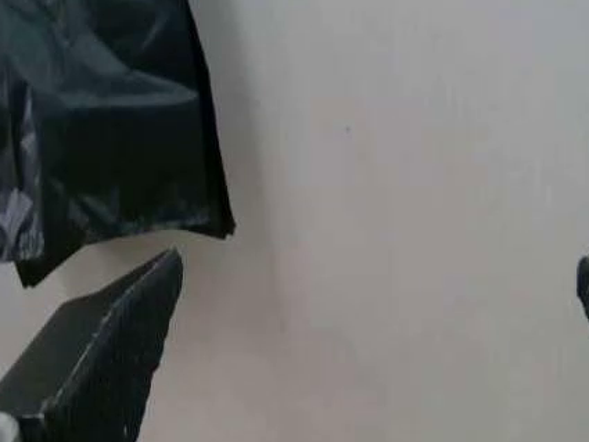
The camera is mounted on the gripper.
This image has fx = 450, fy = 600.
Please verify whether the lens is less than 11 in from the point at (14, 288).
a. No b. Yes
a.
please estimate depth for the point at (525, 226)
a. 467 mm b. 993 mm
a.
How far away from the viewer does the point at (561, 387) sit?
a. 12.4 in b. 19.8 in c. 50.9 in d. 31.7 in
b.
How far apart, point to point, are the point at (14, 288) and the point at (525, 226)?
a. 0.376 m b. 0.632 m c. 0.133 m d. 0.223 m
b.
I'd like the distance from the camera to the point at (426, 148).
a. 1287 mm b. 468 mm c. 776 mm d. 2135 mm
b.
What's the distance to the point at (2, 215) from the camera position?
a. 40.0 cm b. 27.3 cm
a.
